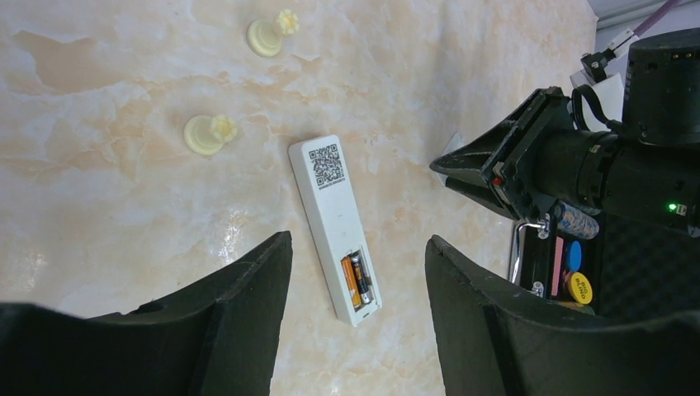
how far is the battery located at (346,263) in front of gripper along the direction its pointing ~2.2 in.
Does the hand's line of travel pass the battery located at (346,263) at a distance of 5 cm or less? No.
